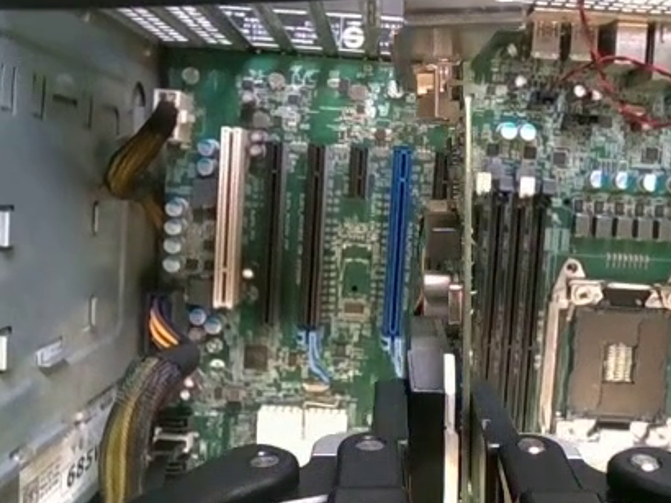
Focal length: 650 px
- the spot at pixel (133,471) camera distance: 25.7 cm
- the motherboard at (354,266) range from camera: 32.1 cm
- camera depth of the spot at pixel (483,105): 30.9 cm
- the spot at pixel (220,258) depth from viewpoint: 31.2 cm
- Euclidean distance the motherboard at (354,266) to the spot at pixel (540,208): 9.6 cm
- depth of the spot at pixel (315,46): 29.7 cm
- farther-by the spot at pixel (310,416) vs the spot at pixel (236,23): 6.2 cm
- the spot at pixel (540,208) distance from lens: 30.6 cm
